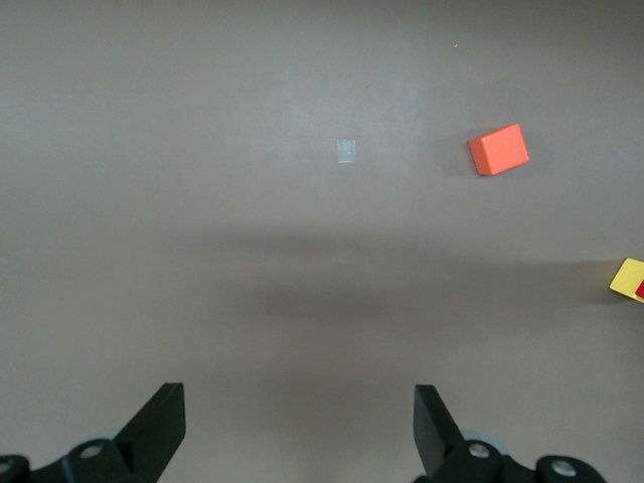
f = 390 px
pixel (x=77, y=465) distance to camera:
4 inches
depth at the yellow cube at (x=627, y=279):
21 inches
lens-to-pixel (x=264, y=22) distance:
19 inches
pixel (x=341, y=172) camera distance:
21 inches
d(pixel (x=352, y=98), the yellow cube at (x=627, y=279)):
18 inches
